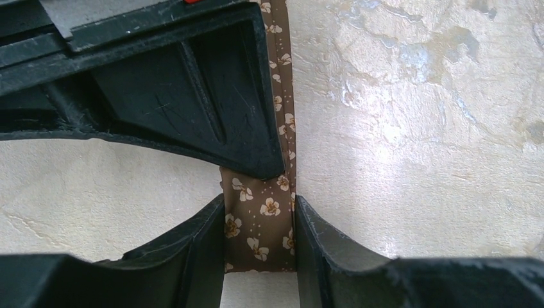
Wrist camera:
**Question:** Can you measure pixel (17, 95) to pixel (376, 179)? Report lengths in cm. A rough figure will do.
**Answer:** 15 cm

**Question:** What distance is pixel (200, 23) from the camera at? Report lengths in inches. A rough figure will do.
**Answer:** 3 in

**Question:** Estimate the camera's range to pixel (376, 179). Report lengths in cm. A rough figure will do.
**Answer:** 15 cm

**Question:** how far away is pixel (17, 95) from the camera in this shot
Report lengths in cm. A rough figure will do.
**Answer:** 8 cm

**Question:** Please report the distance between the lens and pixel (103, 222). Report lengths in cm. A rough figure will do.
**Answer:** 16 cm

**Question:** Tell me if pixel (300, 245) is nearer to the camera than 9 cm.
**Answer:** No

